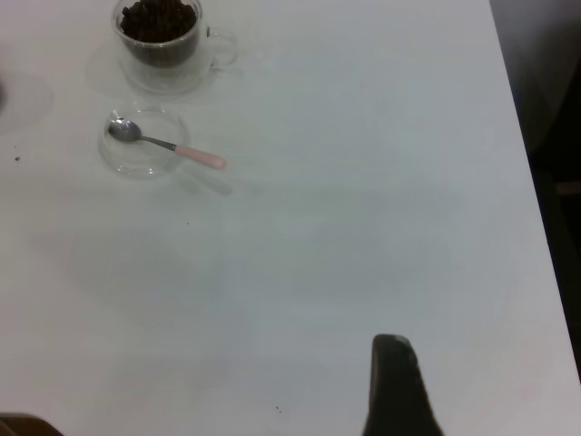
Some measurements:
Need depth of the spot at [306, 320] from the camera. No need to be exact. Tell me briefly. -> Depth: 48 cm.
Using depth, how far is the coffee cup at pixel [164, 46] from the spot at [441, 311]? No need to be exact. Tell me briefly. -> About 36 cm.
Please estimate how far the spot at [61, 61] lies from the spot at [306, 320]. No need to be exact. Tell me briefly. -> About 39 cm, straight-line.
Say which is more distant from the camera: the coffee cup at pixel [164, 46] or the spot at [487, 24]. Answer in a sentence. -> My answer is the spot at [487, 24].
Find the distance between the spot at [368, 210] and the camera. No need to be exact. Tell me briefly. -> Approximately 53 cm.
